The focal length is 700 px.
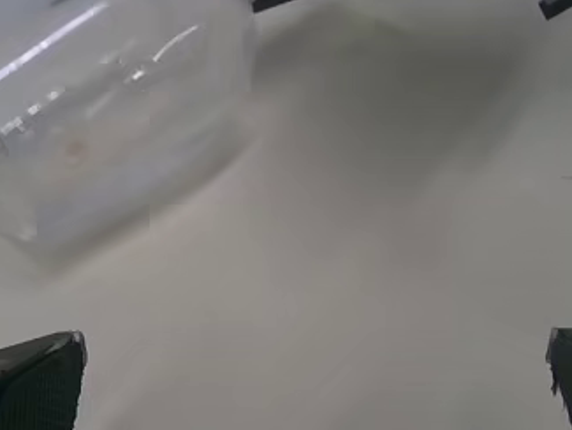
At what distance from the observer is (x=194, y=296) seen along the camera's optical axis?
6.95 inches

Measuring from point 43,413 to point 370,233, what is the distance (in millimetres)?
125

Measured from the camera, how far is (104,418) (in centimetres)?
14.5

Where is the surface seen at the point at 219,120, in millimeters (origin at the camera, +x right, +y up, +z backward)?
(-22, 30, -225)

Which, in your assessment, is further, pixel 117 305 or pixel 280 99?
pixel 280 99

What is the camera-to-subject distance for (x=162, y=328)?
0.168 metres

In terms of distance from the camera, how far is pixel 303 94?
0.781 ft

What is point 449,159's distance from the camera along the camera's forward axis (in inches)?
8.52

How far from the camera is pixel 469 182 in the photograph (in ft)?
0.685

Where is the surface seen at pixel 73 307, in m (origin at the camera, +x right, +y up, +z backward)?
(-0.054, -0.024, -0.173)

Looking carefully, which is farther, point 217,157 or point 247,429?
point 217,157

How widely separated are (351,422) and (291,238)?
0.060 meters

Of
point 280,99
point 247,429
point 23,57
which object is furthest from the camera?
point 280,99

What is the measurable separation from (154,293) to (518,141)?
12.3 centimetres

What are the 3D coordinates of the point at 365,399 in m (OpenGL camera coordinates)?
(0.018, -0.041, -0.151)

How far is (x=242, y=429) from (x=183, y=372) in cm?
2.1

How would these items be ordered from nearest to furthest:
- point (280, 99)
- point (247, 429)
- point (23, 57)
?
point (247, 429), point (23, 57), point (280, 99)

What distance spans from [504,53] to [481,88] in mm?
22

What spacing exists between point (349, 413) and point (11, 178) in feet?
0.359

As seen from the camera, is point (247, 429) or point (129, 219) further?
point (129, 219)

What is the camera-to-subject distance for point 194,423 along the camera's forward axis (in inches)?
5.73

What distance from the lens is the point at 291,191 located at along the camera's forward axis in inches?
8.10

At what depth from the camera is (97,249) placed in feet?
0.615
